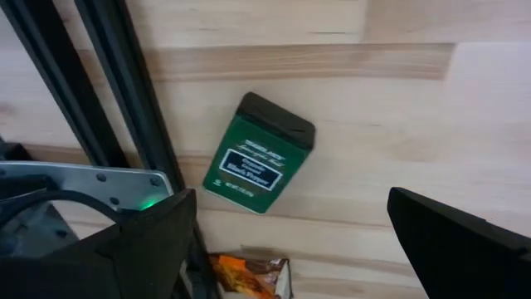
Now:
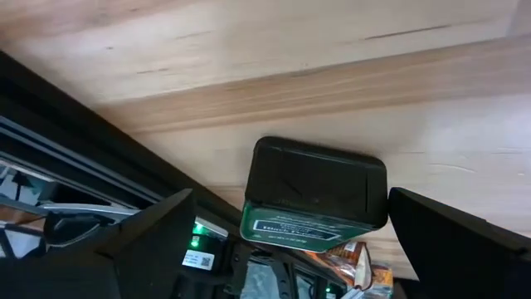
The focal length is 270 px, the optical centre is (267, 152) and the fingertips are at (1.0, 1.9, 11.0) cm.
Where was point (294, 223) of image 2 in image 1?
[255, 154]
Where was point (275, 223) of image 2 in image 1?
[241, 155]
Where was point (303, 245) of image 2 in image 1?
[248, 201]
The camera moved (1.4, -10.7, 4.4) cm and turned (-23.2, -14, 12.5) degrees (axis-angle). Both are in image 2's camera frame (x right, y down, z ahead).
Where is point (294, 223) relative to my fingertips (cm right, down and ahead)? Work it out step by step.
In image 1: (255, 154)
Lens distortion: small
With the camera's turn undone = (255, 154) rotated by (23.2, 14, -12.5) degrees = (312, 33)
Parallax in y = 33 - 223 = -190 px
Pixels from centre = 33 - 152 = -119 px
Depth = (focal length * move down - pixels from centre * move ahead) / parallax = (270 * (-10.7) - (-119) * 4.4) / (-190) = (-2889 - (-523.6)) / (-190) = -2365.4 / (-190) = 12.4 cm
Right of the camera = (x - centre x) * depth / focal length = (294 - 267) * 12.4 / 270 = 1.2 cm
Down from the camera = (y - centre y) * depth / focal length = (223 - 152) * 12.4 / 270 = 3.3 cm
Offset = (right, down, depth) - fingertips = (1.2, 3.3, 12.4) - (1.0, 1.9, 11.0) = (0.2, 1.4, 1.4) cm
Between the fingers? no
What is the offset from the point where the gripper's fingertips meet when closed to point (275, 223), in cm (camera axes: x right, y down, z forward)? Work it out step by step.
In image 1: (241, 155)
Lens distortion: small
With the camera's turn undone = (241, 155) rotated by (23.2, 14, -12.5) degrees = (297, 38)
Parallax in y = 38 - 223 = -185 px
Pixels from centre = 38 - 152 = -114 px
Depth = (focal length * move down - pixels from centre * move ahead) / parallax = (270 * (-10.7) - (-114) * 4.4) / (-185) = (-2889 - (-501.6)) / (-185) = -2387.4 / (-185) = 12.9 cm
Right of the camera = (x - centre x) * depth / focal length = (275 - 267) * 12.9 / 270 = 0.4 cm
Down from the camera = (y - centre y) * depth / focal length = (223 - 152) * 12.9 / 270 = 3.4 cm
Offset = (right, down, depth) - fingertips = (0.4, 3.4, 12.9) - (1.0, 1.9, 11.0) = (-0.6, 1.5, 1.9) cm
Between the fingers? no
